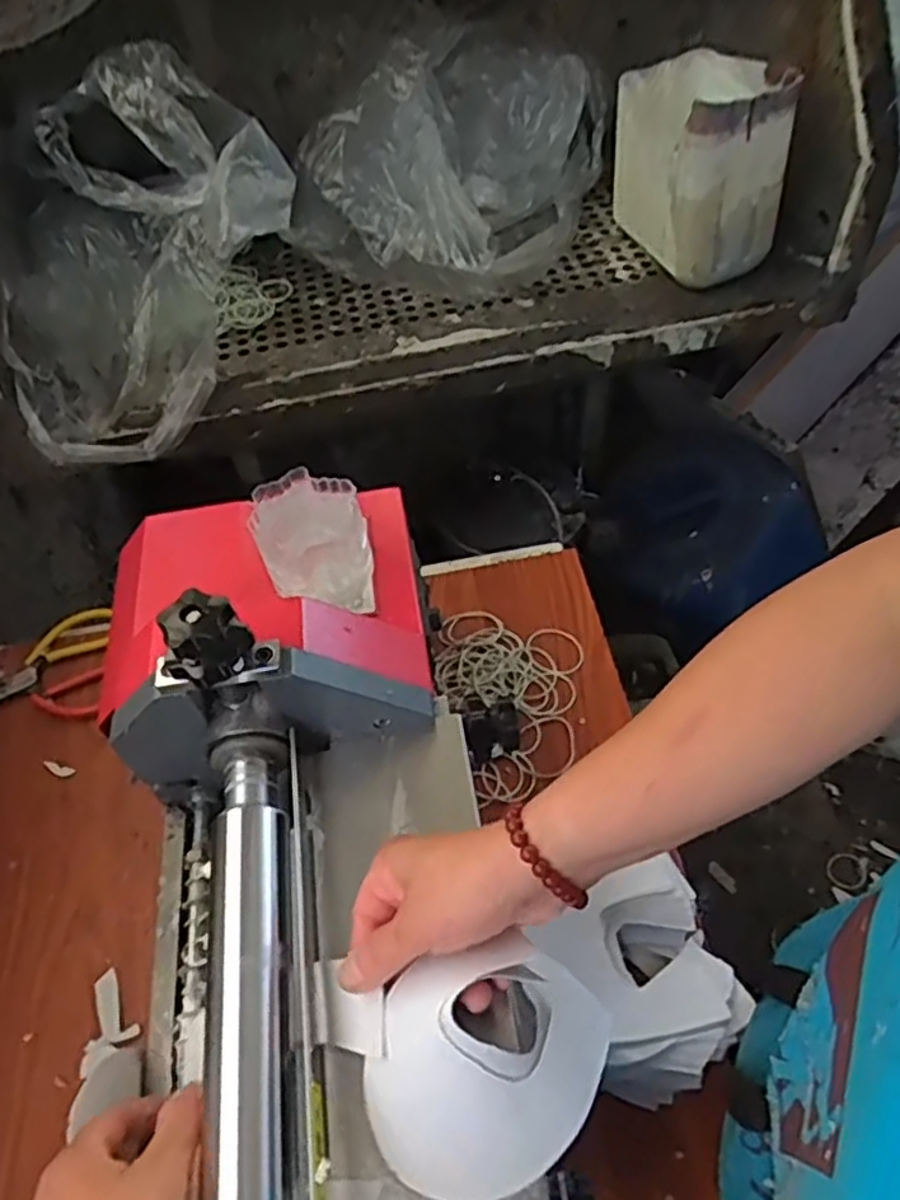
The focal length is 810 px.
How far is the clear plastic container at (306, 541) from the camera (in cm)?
57.1
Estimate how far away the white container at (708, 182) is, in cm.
87.1
